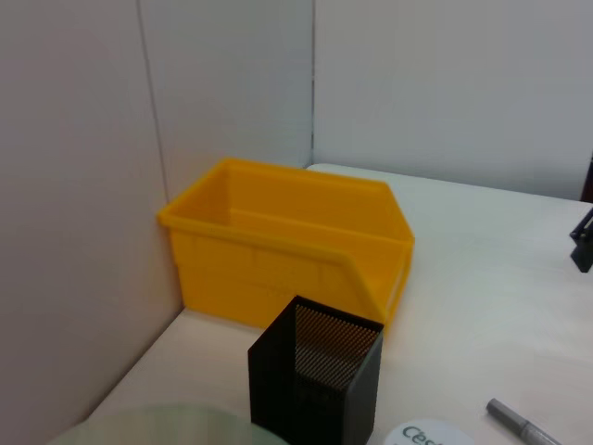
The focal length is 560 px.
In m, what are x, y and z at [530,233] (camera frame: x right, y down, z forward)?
(0.299, 0.011, 0.707)

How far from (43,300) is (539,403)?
400mm

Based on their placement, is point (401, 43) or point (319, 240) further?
point (401, 43)

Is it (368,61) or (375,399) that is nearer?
(375,399)

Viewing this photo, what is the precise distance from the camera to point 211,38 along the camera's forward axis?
1.813ft

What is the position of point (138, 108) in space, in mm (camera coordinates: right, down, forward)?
(-124, -95, 463)

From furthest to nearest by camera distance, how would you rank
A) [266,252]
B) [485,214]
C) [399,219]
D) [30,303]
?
1. [485,214]
2. [399,219]
3. [266,252]
4. [30,303]

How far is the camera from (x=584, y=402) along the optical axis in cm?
47.5

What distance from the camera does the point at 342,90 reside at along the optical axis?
0.843m

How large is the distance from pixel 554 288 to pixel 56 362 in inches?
19.46

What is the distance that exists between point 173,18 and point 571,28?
51.5cm

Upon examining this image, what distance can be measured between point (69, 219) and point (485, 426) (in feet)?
1.176

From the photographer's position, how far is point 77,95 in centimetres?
39.6

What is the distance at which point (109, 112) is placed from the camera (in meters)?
0.431

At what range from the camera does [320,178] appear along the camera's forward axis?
581 mm

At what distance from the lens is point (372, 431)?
0.449 m

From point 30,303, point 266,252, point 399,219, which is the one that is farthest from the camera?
point 399,219

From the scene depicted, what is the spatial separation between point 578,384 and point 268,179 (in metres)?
0.348

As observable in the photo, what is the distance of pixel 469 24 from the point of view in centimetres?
75.0

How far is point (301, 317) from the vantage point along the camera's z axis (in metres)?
0.429

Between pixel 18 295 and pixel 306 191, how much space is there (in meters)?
0.302

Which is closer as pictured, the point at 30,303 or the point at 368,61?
the point at 30,303

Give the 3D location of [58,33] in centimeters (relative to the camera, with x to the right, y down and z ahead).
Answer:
(-15.0, -12.4, 37.0)
